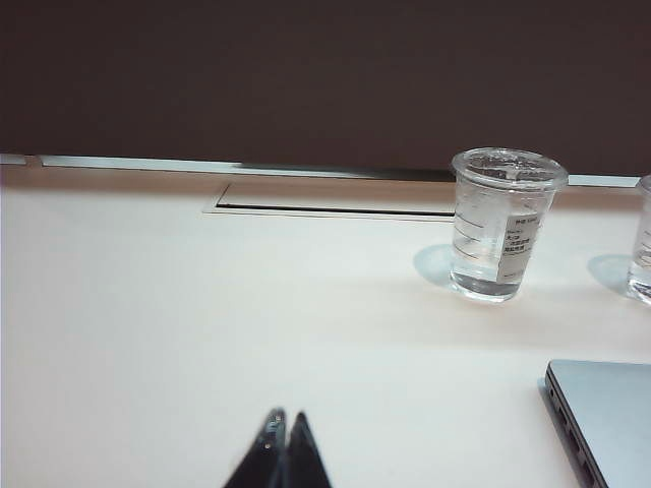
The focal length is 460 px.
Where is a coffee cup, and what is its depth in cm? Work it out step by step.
Position in the image: (504, 229)
Endpoints: (507, 299), (510, 150)
Size in pixels = sqrt((510 - 507)^2 + (299 - 150)^2) = 149 px
True size: about 13.8 cm
Depth = focal length * true size / size in pixels = 460 * 13.8 / 149 = 42.6 cm
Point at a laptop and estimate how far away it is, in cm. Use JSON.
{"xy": [605, 416], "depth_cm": 28.8}
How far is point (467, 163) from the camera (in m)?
0.409
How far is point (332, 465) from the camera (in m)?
0.277
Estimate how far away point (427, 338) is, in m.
0.385
